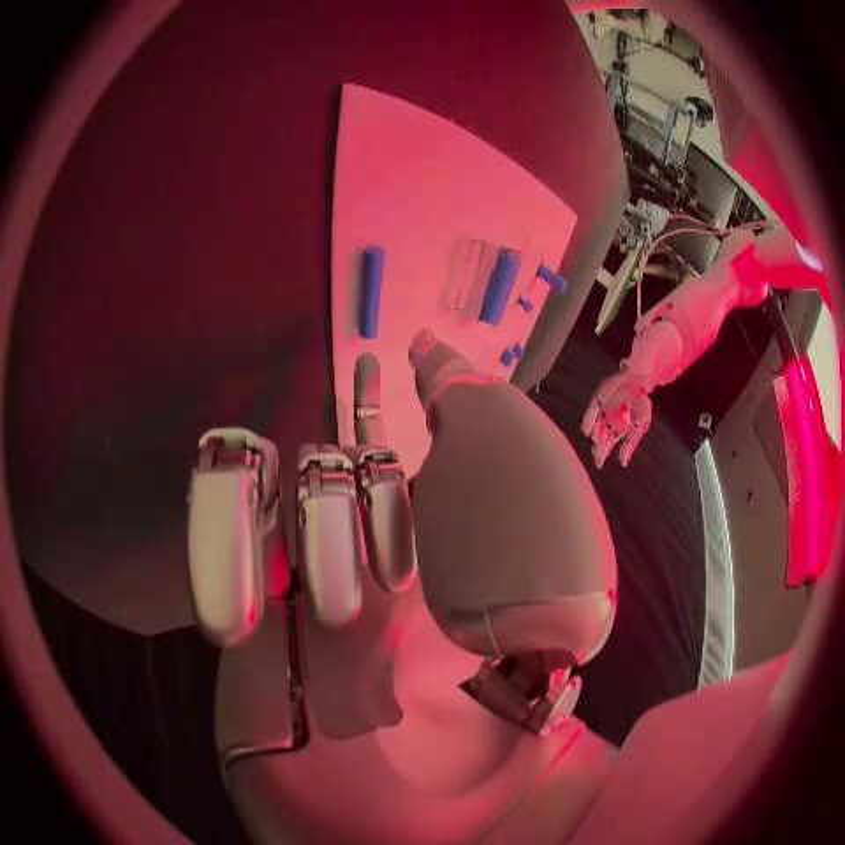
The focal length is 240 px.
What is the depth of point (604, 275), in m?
1.132
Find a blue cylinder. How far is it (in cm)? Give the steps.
Pixel: (506, 268)
Edge pixels: (486, 321), (512, 252)
Size in pixels = sqrt((512 - 486)^2 + (321 - 252)^2) = 74 px
Actual size: about 6.2 cm
Distance = focal length * actual size / size in pixels = 240 * 6.2 / 74 = 20.1 cm
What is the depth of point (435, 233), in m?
0.159
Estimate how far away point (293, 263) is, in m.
0.110
